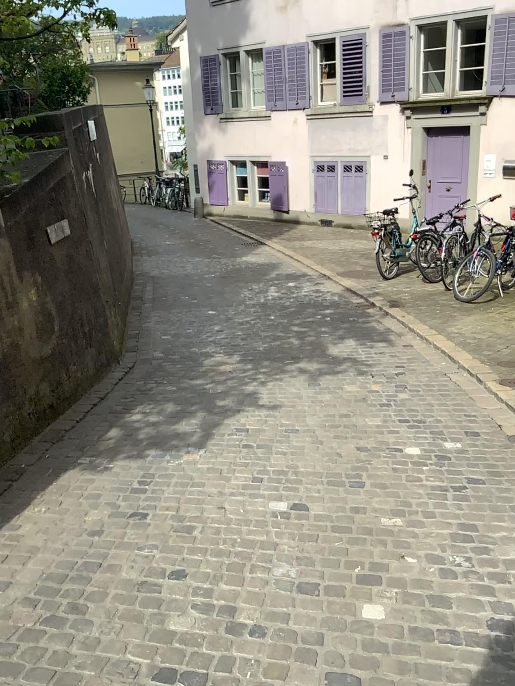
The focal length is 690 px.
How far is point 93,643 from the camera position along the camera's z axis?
7.62 ft

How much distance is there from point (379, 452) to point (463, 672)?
1.92m

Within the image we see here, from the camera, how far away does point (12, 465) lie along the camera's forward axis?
12.7ft

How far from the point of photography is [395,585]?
2718 mm

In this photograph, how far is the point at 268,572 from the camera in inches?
110

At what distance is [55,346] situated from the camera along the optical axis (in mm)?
4837

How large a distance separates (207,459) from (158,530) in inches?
35.1

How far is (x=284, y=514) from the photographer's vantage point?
3.33 m

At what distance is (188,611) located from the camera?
8.29 ft

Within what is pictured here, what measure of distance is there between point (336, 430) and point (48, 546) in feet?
6.84

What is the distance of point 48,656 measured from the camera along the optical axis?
2.25 m

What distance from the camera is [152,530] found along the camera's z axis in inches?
124

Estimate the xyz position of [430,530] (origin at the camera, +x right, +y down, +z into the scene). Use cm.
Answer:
(80, 86, 316)

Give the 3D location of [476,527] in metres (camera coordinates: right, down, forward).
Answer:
(1.01, 0.85, 3.19)

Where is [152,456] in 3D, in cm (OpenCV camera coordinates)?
(-62, 67, 405)
